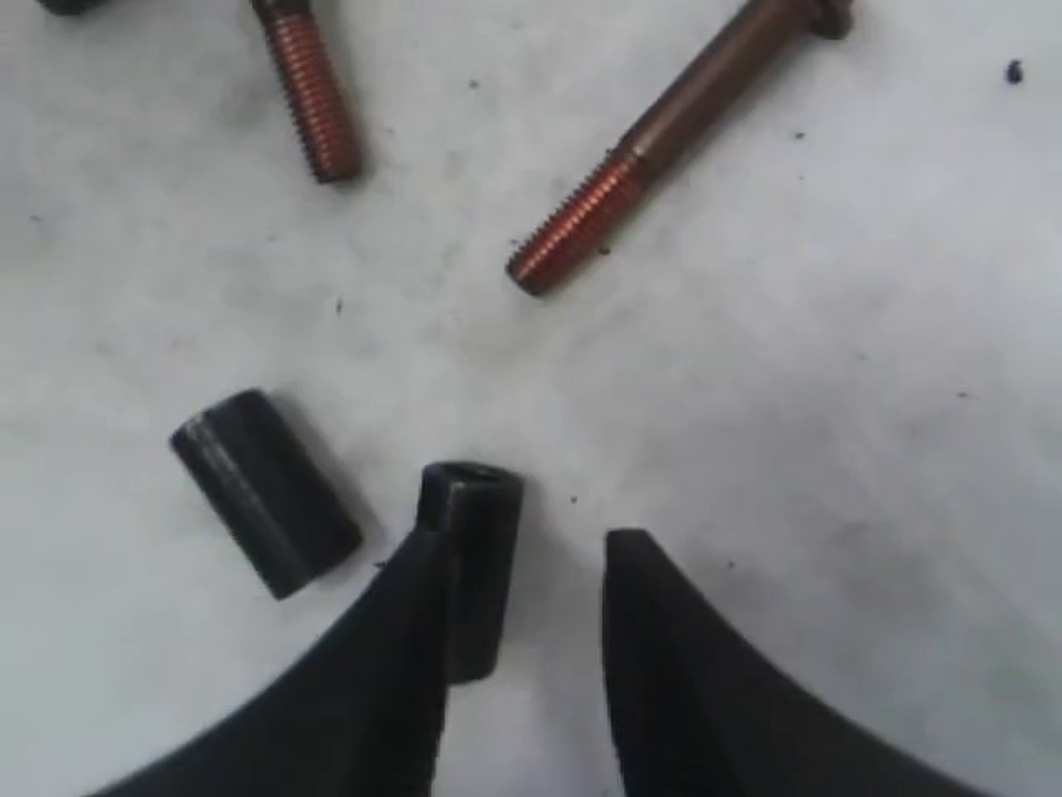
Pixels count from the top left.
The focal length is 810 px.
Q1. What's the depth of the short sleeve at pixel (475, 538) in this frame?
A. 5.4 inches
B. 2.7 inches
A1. A.

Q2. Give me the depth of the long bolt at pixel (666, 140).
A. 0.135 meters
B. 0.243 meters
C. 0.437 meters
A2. A.

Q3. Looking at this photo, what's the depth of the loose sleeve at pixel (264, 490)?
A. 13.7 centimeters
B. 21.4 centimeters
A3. A.

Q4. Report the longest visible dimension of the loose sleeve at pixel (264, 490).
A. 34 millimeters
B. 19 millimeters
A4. A.

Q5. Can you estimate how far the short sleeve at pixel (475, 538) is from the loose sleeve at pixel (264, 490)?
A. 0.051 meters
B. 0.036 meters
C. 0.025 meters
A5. B.

